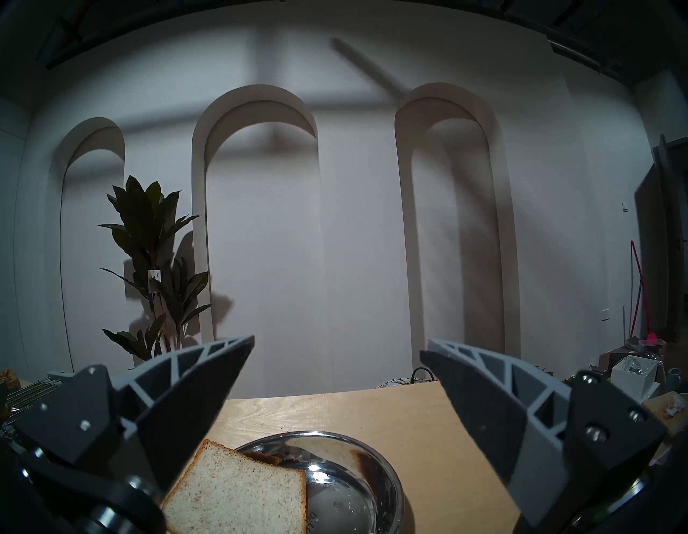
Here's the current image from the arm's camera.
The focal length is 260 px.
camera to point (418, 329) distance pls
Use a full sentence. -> The range from the camera to point (418, 329) is 1.80 m.
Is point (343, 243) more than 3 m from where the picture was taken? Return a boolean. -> false
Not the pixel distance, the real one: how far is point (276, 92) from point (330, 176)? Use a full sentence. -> A string stretched from point (276, 92) to point (330, 176) would measure 0.71 m.
